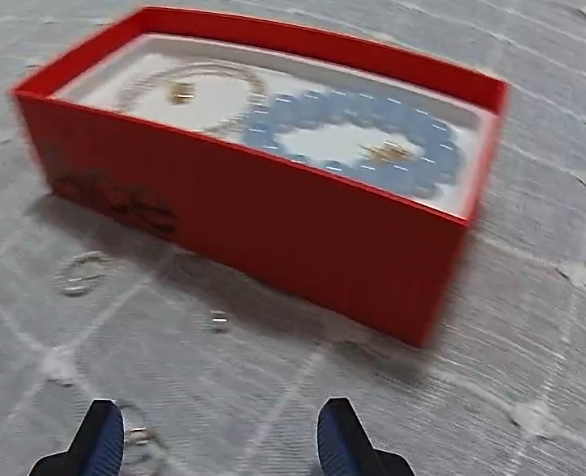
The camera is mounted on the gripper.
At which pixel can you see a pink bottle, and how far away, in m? I don't see the pink bottle anywhere in the frame.
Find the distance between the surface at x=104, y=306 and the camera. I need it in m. 0.173 metres
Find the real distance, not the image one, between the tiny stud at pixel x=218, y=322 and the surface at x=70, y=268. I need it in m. 0.067 metres
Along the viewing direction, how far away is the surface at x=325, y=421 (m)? 0.114 metres
